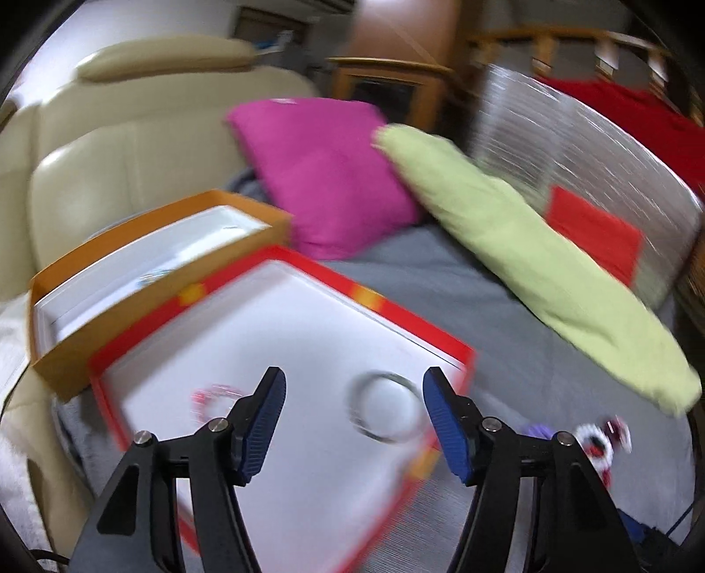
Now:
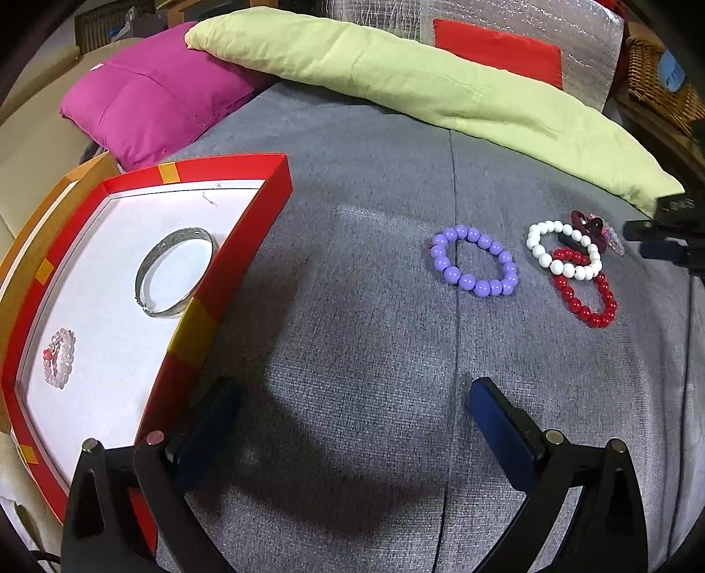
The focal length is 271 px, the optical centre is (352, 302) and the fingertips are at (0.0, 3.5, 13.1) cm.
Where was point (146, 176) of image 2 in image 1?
[337, 280]
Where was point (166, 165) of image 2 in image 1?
[368, 291]
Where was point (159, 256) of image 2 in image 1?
[369, 383]
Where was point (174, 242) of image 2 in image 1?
[380, 377]
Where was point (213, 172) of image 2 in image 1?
[411, 326]
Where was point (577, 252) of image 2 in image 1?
[599, 451]
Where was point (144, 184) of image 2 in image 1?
[333, 285]
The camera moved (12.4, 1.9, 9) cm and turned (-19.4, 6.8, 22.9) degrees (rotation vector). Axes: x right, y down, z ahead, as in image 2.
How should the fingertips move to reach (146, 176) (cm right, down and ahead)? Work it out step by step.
In image 1: (337, 280)
Lens distortion: too large to triangulate
Depth by eye ≈ 18.3 cm
Right of the camera ≈ -19.9 cm
Down from the camera ≈ -12.1 cm
Offset = (right, down, depth) - fingertips = (-19.9, -12.1, 18.3) - (0.0, 3.5, 13.1) = (-19.9, -15.6, 5.2) cm
Between the fingers? no
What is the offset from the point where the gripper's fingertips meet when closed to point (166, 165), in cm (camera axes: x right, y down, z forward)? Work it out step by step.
In image 1: (368, 291)
Lens distortion: too large to triangulate
Depth by eye ≈ 17.2 cm
Right of the camera ≈ -16.2 cm
Down from the camera ≈ -11.9 cm
Offset = (right, down, depth) - fingertips = (-16.2, -11.9, 17.2) - (0.0, 3.5, 13.1) = (-16.2, -15.4, 4.1) cm
Between the fingers? no
